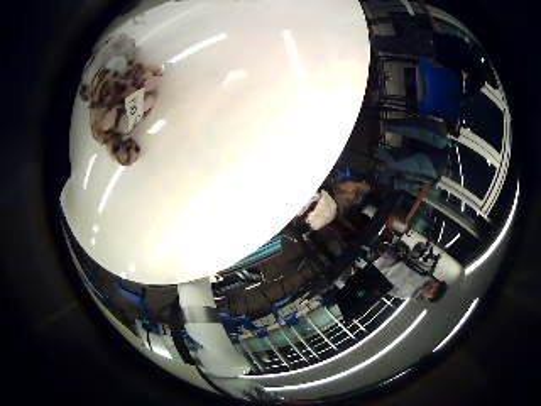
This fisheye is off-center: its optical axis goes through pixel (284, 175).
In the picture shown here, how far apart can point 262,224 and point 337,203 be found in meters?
1.144

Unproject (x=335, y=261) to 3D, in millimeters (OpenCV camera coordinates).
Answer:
(358, 632, 746)

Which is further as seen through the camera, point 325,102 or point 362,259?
point 362,259

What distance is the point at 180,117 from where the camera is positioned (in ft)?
0.340

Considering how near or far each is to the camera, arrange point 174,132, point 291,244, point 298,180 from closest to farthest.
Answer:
point 174,132 → point 298,180 → point 291,244

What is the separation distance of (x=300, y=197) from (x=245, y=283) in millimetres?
678

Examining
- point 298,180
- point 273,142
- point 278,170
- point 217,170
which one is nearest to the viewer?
point 217,170

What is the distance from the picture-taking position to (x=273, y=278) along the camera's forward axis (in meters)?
1.943

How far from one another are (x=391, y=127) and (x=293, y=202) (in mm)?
1210

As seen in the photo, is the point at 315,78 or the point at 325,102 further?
the point at 325,102

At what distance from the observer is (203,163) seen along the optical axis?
0.137m

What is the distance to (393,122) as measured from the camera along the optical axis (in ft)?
2.759

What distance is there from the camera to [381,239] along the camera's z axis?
870 millimetres

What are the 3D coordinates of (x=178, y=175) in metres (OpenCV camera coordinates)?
(-0.131, 0.003, 0.125)

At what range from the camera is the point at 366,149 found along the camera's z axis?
166.4cm

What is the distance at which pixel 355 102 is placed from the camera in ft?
0.711

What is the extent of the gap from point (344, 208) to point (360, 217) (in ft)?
0.868

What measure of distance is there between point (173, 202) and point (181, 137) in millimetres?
88

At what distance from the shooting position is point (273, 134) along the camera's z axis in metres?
0.167

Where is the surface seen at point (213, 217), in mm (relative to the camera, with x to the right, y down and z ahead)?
(-109, 68, 170)

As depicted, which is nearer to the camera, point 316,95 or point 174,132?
point 174,132

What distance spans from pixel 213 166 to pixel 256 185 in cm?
6.7

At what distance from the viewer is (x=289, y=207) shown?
0.240m
